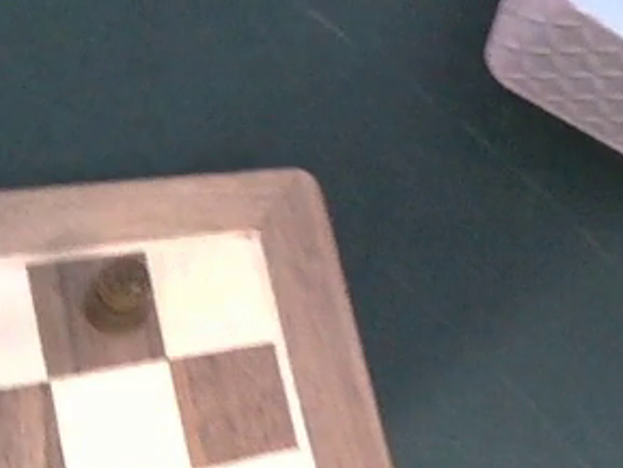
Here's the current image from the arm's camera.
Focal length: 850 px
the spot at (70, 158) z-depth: 265 millimeters.
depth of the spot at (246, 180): 253 millimeters.
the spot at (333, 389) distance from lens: 237 millimeters.
